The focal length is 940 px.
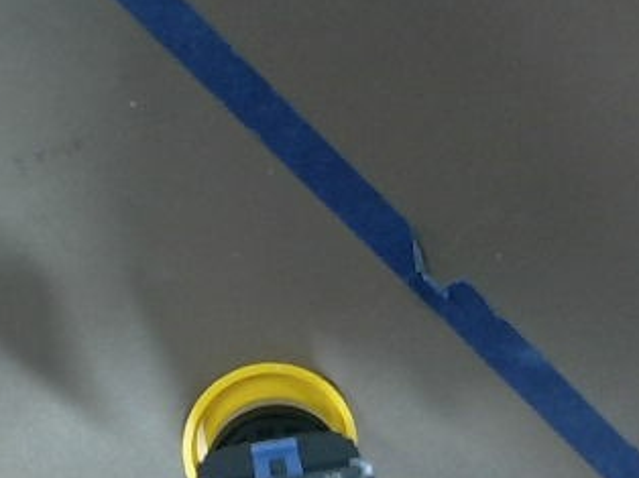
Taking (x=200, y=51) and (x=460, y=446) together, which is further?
(x=460, y=446)

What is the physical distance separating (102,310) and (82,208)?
23mm

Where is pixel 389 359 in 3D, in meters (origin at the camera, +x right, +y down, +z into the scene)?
(0.016, 0.027, 0.216)

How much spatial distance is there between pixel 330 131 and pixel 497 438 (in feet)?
0.27

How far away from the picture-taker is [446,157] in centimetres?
21.0

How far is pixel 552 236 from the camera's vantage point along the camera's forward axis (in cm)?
21.7

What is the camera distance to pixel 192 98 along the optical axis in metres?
0.20

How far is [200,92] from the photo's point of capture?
19.9cm

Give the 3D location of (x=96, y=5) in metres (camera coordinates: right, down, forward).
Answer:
(-0.046, -0.048, 0.192)

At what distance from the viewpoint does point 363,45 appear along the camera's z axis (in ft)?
0.67

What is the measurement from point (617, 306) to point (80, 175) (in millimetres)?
125

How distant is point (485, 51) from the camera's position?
0.679ft

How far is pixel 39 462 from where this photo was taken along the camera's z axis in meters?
0.21

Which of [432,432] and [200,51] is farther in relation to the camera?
[432,432]

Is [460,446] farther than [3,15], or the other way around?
[460,446]

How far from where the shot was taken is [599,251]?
0.22 meters

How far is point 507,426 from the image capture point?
22.4cm

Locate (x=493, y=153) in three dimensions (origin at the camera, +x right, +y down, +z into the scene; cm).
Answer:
(3.8, -1.9, 21.1)

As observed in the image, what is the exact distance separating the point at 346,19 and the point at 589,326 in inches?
3.52

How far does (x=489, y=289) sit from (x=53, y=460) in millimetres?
106
